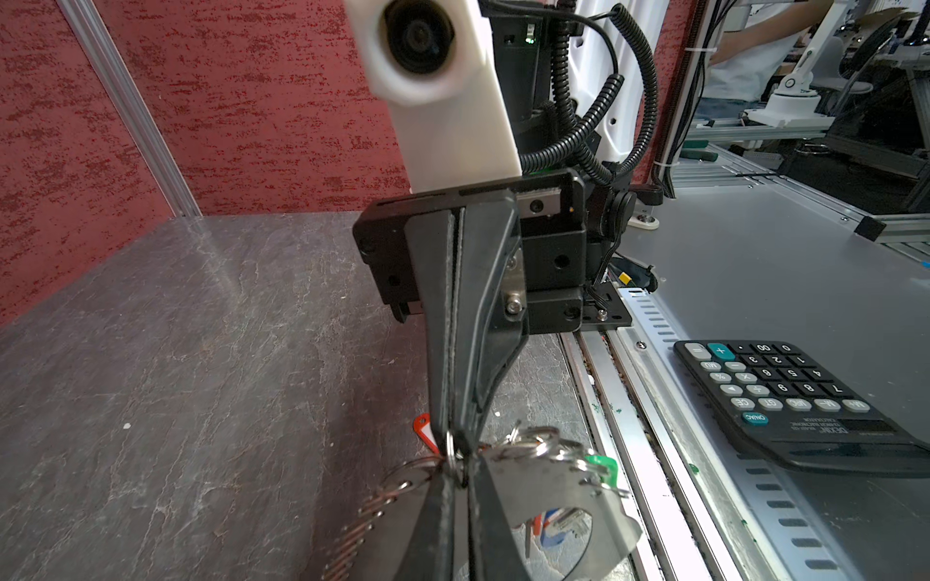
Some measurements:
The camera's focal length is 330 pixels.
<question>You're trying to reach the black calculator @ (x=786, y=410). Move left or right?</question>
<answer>right</answer>
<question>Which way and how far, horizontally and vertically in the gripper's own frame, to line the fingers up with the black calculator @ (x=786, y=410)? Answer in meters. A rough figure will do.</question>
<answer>right 0.26 meters and down 0.11 meters</answer>
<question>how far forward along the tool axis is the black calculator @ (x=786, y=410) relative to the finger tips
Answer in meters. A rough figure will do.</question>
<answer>0.13 meters</answer>
